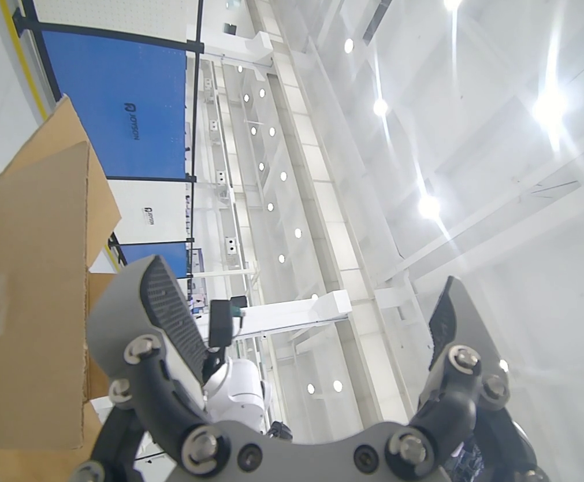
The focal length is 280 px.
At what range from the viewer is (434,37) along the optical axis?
158.06 inches

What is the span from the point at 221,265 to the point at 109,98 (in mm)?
5081

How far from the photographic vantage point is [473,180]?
143.14 inches

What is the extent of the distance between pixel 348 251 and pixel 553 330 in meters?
3.32

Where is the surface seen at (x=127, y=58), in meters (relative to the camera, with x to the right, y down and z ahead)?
(-1.184, -1.310, 2.066)

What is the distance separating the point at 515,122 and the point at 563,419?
11.735 ft

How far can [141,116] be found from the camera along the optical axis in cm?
244.4

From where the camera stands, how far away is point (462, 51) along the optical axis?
3652 mm

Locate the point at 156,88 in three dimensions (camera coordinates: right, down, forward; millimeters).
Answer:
(-1073, -1200, 2276)

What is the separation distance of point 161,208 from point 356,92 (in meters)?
4.28

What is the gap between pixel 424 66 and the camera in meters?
4.19

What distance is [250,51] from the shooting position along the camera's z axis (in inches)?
266.26

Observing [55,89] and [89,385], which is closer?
[89,385]

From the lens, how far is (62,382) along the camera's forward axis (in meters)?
0.17

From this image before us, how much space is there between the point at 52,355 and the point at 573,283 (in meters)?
4.08

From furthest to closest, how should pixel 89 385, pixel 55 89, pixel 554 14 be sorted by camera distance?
pixel 554 14
pixel 55 89
pixel 89 385

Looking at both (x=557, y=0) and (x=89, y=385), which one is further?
(x=557, y=0)

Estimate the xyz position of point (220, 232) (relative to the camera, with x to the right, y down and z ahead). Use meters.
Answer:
(-1.833, -0.212, 7.254)

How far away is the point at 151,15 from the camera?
6.202 feet

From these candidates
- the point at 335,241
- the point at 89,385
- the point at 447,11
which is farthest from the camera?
the point at 335,241

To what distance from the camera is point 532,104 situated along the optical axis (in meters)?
2.97

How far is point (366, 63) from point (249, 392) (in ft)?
20.18

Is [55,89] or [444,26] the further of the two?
[444,26]
